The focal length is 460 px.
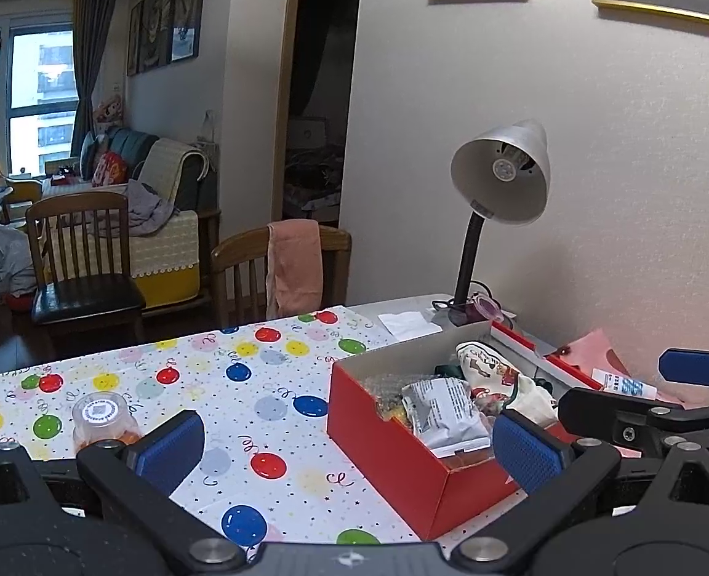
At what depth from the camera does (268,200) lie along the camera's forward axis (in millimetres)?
2288

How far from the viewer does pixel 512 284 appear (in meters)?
0.933

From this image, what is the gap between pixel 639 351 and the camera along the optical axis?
0.716 meters

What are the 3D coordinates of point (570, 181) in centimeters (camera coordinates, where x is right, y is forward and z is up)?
(40.4, 78.2, 20.2)

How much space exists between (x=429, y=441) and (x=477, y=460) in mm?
50

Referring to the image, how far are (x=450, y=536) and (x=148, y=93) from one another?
3567mm

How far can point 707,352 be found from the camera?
189 millimetres

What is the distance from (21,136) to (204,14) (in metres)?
2.936

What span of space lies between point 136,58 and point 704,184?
4.019m

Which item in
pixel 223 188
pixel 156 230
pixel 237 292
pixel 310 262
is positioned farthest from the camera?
pixel 223 188

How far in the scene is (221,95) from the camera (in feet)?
6.455

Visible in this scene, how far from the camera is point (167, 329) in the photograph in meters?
2.012

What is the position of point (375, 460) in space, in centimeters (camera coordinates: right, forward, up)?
(2.3, 46.3, -18.1)

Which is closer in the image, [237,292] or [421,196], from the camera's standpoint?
[421,196]

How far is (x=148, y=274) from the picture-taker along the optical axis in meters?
1.861

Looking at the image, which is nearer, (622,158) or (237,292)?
(622,158)

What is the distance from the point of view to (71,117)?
3.786 meters

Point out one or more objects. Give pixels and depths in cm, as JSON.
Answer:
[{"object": "white cap", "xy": [103, 424], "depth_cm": 27.0}]
